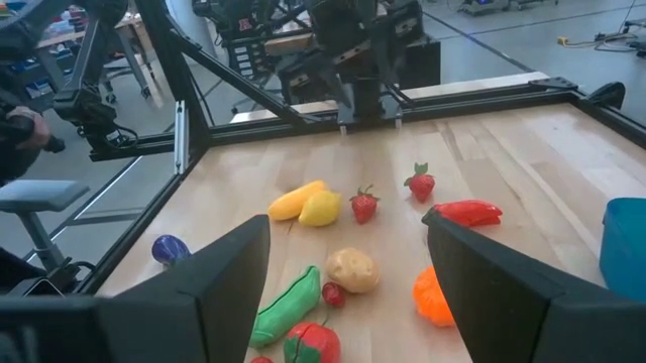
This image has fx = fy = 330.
1. so where's the purple eggplant relative to the camera? x, y, z please, in centimeters, axes x forward, y left, z up.
(39.0, 18.0, -8.7)
2. With axes x forward, y left, z up, give the vector in centimeters that goes from the camera to the red pepper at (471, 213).
(36.7, -16.9, -3.8)
